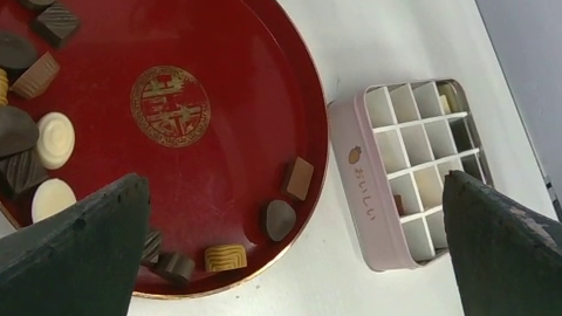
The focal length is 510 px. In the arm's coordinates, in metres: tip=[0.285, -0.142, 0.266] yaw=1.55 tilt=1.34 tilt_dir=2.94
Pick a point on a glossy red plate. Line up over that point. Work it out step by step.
Glossy red plate: at (187, 93)
Where the gripper would land: (72, 262)
Error right in the image ≈ 0.070 m
Error up in the image ≈ 0.143 m
Image right, in the arm's axes = (cos(yaw), sin(yaw)) = (cos(1.55), sin(1.55)) = (0.021, 1.000)
Image up, in the arm's axes = (-sin(yaw), cos(yaw)) = (-1.000, 0.021)
Move = error right · image right + error up · image up = 0.070 · (0.021, 1.000) + 0.143 · (-1.000, 0.021) = (-0.142, 0.073) m
New position = tip + move = (0.285, -0.142) + (-0.142, 0.073) = (0.143, -0.069) m
Length of the move = √((-0.142)² + 0.073²) = 0.160 m
Lined up to begin with (within 0.02 m)? 0.160 ≥ 0.02, so no
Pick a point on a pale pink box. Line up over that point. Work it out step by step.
Pale pink box: at (404, 139)
Where the gripper would land: (72, 262)
Error right in the image ≈ 0.304 m
Error up in the image ≈ 0.140 m
Image right, in the arm's axes = (cos(yaw), sin(yaw)) = (cos(1.55), sin(1.55)) = (0.021, 1.000)
Image up, in the arm's axes = (-sin(yaw), cos(yaw)) = (-1.000, 0.021)
Move = error right · image right + error up · image up = 0.304 · (0.021, 1.000) + 0.140 · (-1.000, 0.021) = (-0.134, 0.307) m
New position = tip + move = (0.285, -0.142) + (-0.134, 0.307) = (0.151, 0.165) m
Length of the move = √((-0.134)² + 0.307²) = 0.335 m
Lined up to begin with (within 0.02 m)? 0.335 ≥ 0.02, so no
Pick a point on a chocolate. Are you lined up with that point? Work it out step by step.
Chocolate: at (8, 137)
Where the gripper would land: (72, 262)
Error right in the image ≈ -0.055 m
Error up in the image ≈ 0.071 m
Image right, in the arm's axes = (cos(yaw), sin(yaw)) = (cos(1.55), sin(1.55)) = (0.021, 1.000)
Image up, in the arm's axes = (-sin(yaw), cos(yaw)) = (-1.000, 0.021)
Move = error right · image right + error up · image up = -0.055 · (0.021, 1.000) + 0.071 · (-1.000, 0.021) = (-0.072, -0.054) m
New position = tip + move = (0.285, -0.142) + (-0.072, -0.054) = (0.213, -0.196) m
Length of the move = √((-0.072)² + (-0.054)²) = 0.090 m
Lined up (within 0.02 m)? 0.090 ≥ 0.02, so no
